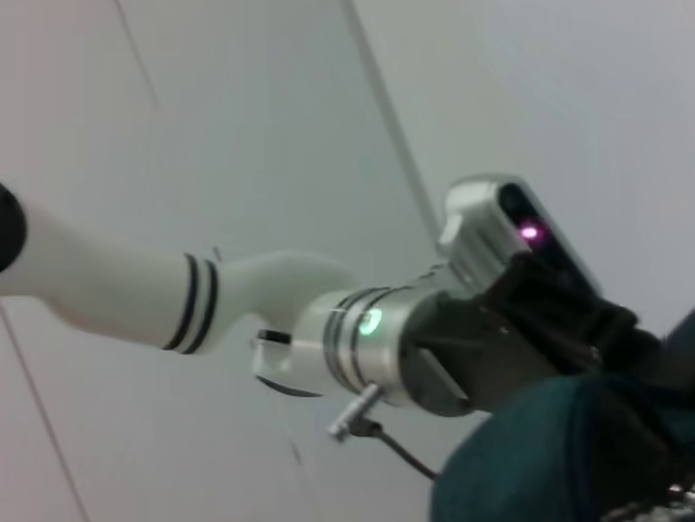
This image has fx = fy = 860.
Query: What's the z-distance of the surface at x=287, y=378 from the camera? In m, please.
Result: 0.533 m
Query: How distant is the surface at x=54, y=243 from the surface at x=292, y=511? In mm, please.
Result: 1030 mm
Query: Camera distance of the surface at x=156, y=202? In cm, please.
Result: 145.0 cm
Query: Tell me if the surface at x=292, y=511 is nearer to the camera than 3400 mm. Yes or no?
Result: yes
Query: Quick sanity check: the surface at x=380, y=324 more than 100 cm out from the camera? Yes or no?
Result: no
